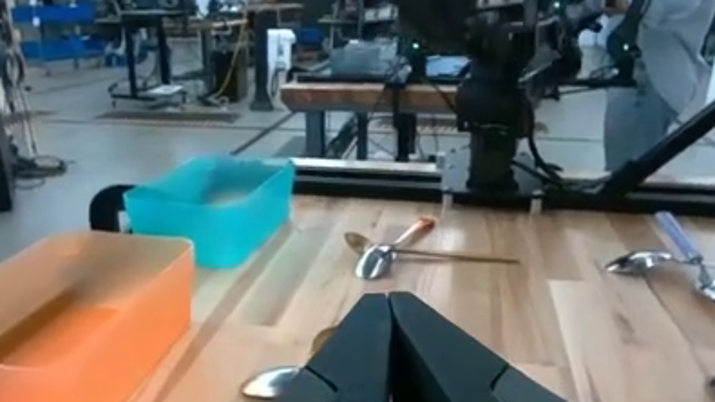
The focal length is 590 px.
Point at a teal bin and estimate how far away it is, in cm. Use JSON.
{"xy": [248, 212], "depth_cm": 58.5}
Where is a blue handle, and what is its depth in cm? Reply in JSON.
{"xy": [667, 221], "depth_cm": 59.2}
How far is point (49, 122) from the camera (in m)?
5.115
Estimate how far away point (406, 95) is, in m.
1.749
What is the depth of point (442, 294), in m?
0.520
